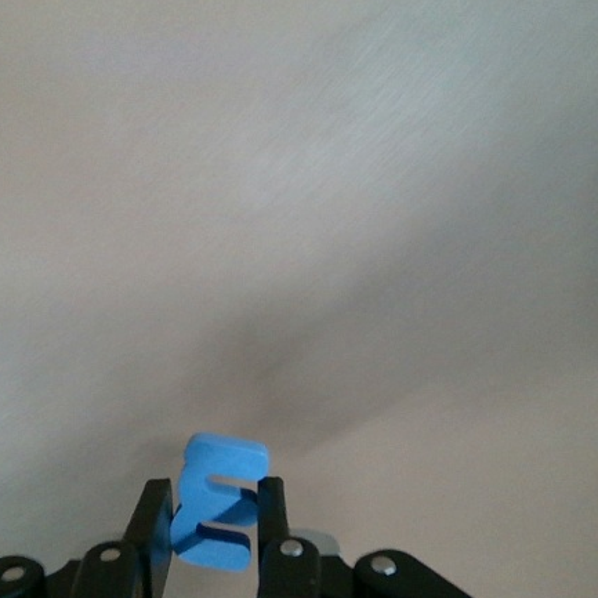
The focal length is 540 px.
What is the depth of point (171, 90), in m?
0.19
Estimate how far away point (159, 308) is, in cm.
19.6
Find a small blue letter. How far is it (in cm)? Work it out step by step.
Location: (223, 459)
Opposite edges: (206, 567), (231, 437)
Apparent span = sqrt((231 - 206)**2 + (567 - 437)**2) = 132 px
Physical span ~ 3.8 cm
Distance = focal length * physical span / apparent span = 540 * 3.8 / 132 = 15.5 cm
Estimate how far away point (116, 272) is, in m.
0.19
